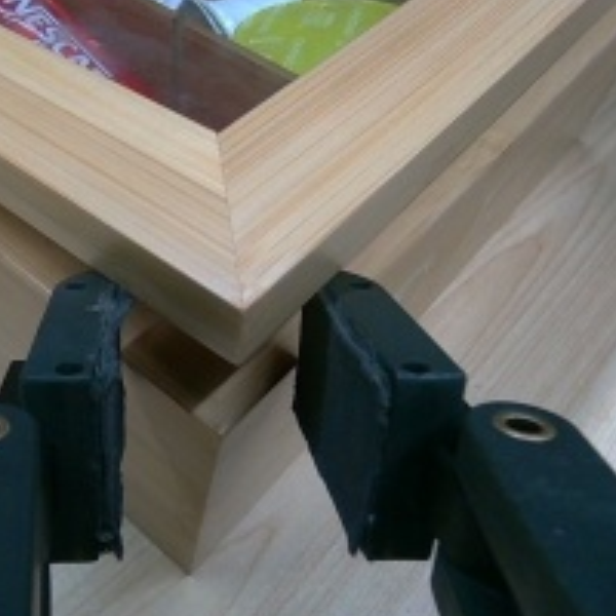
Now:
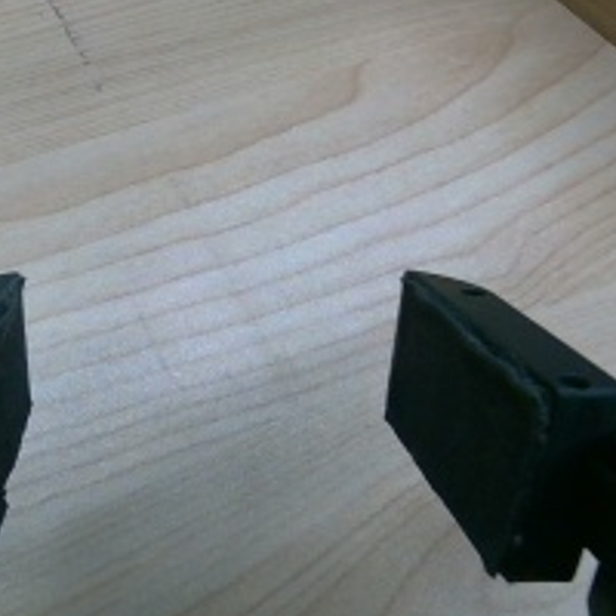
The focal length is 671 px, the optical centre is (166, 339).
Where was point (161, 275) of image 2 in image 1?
out of view
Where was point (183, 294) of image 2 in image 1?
out of view
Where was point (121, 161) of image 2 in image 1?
out of view
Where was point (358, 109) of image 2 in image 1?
out of view
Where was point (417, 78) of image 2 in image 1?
out of view
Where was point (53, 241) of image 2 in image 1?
out of view
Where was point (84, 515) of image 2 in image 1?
out of view
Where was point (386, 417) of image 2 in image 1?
on the gripper
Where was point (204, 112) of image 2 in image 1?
out of view
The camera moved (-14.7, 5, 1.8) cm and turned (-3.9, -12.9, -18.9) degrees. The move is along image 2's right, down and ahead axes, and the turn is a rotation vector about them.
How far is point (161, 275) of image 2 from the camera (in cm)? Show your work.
Same point in image 1: out of view, so can't triangulate
Estimated depth ≈ 14.8 cm
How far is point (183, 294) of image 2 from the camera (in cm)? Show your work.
Same point in image 1: out of view, so can't triangulate
Estimated depth ≈ 14.6 cm
